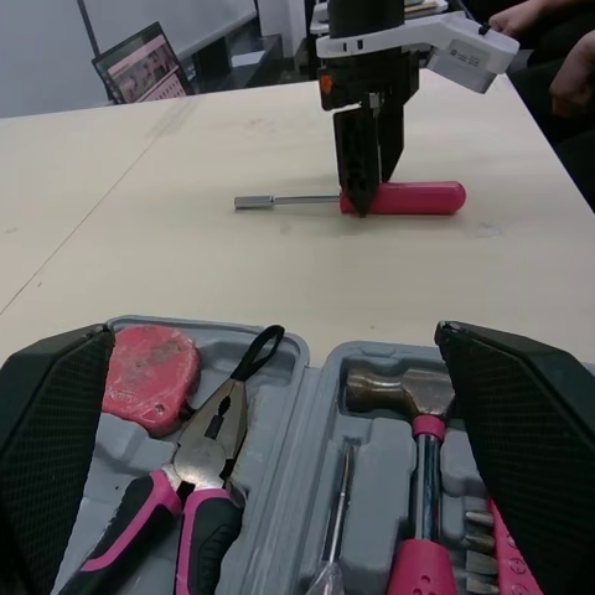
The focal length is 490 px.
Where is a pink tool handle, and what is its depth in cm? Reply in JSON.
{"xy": [423, 569], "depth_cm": 15.0}
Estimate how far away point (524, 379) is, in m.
0.071
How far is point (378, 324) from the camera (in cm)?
25.4
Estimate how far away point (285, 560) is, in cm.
15.9
